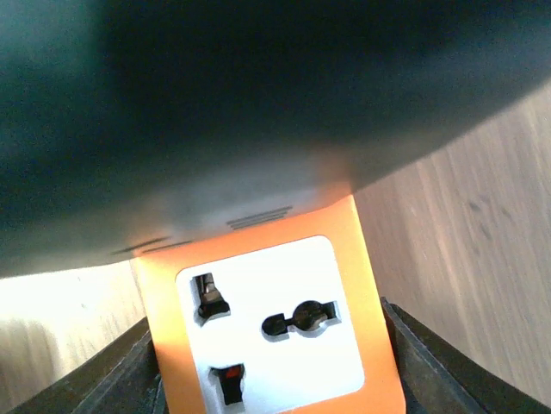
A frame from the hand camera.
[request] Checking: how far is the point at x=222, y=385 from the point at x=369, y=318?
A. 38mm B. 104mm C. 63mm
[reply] A
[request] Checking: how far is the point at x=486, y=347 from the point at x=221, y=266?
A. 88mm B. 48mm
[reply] A
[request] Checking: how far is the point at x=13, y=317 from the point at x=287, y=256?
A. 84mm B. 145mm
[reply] A
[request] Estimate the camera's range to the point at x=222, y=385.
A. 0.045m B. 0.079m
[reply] B
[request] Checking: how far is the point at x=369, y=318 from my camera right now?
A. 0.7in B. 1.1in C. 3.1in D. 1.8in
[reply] C
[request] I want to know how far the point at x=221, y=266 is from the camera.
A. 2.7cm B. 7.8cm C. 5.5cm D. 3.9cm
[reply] B
